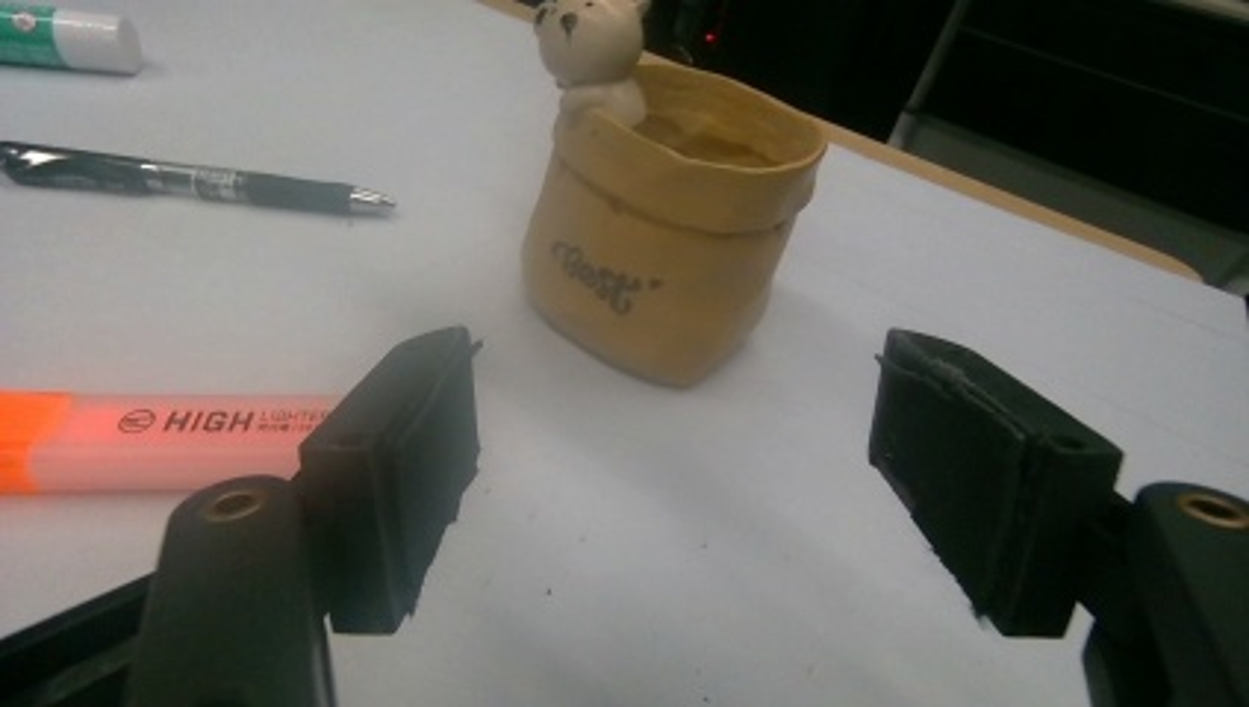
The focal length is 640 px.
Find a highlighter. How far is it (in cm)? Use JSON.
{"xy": [160, 437], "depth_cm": 14.4}
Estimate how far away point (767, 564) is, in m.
0.16
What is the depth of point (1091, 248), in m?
0.35
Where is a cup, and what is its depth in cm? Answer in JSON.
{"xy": [670, 245], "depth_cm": 17.8}
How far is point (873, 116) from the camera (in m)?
1.58
